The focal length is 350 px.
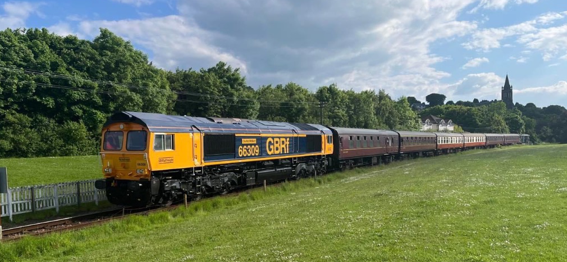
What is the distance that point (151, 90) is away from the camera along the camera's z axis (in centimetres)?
4054

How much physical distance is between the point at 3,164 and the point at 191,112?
24230 mm

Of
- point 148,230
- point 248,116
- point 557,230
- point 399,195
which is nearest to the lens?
point 557,230

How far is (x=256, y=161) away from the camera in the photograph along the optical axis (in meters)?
20.3

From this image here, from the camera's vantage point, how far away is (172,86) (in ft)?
163

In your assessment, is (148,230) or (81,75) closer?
(148,230)

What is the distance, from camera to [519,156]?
37024 millimetres

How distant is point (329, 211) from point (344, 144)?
18.0 metres

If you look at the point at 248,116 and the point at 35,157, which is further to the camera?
the point at 248,116

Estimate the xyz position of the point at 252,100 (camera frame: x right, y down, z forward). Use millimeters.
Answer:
(-4454, -4369, 49972)

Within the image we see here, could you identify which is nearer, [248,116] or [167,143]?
[167,143]

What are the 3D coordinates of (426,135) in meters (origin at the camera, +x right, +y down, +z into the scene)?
(18.66, 0.55, 45.62)

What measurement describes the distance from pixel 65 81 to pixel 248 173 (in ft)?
93.3

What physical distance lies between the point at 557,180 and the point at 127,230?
17574mm

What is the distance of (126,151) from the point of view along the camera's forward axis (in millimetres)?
13835

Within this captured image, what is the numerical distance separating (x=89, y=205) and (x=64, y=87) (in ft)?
88.4

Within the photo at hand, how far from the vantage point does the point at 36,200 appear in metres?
14.0

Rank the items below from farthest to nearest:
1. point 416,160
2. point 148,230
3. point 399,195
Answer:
point 416,160
point 399,195
point 148,230

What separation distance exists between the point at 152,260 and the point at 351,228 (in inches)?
187

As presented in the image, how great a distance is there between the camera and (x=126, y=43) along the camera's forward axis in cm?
4318

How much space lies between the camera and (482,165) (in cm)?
2655

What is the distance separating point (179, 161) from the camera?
1475cm

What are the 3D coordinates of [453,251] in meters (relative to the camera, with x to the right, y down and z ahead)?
(3.17, 2.24, 6.53)
